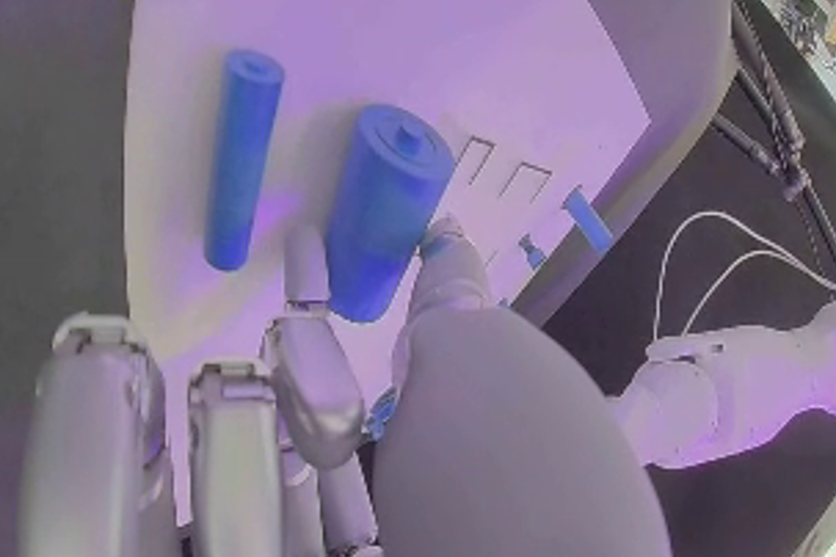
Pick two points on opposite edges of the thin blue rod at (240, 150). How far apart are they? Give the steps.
Actual size ≈ 4.9 cm
Opposite edges: (221, 268), (257, 53)
Size in the image = √((257 - 221)² + (268 - 53)²) = 218 px
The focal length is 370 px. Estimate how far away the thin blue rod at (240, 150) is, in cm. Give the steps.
Distance = focal length × actual size / size in the image = 370 × 4.9 / 218 = 8.3 cm
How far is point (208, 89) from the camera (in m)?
0.08
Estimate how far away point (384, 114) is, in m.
0.10
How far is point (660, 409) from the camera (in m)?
0.29
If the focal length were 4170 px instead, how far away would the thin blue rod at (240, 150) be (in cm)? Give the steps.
Distance = focal length × actual size / size in the image = 4170 × 4.9 / 218 = 93.7 cm
